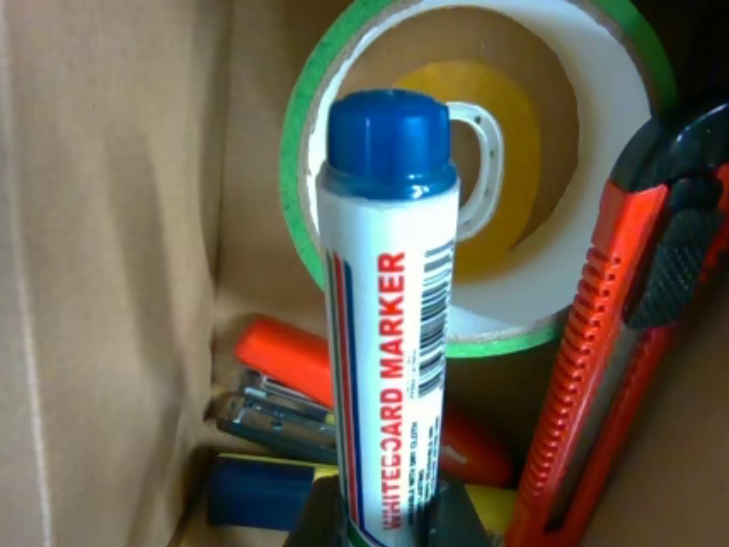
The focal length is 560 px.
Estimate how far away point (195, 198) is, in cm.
14.3
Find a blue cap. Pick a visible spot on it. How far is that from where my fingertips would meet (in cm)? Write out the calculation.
Where the fingertips would meet: pixel (387, 503), depth ≈ 9.5 cm
Blue cap: pixel (389, 152), depth ≈ 5.6 cm
Forward = object depth - fingertip depth = 5.6 - 9.5 = -3.9 cm
Right of the fingertips ≈ 0.1 cm
Down from the fingertips ≈ -5.0 cm
Straight-line distance = √(forward² + right² + down²) = √((-3.9)² + 0.1² + (-5.0)²) = 6.3 cm
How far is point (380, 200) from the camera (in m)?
0.058
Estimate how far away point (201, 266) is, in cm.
16.2
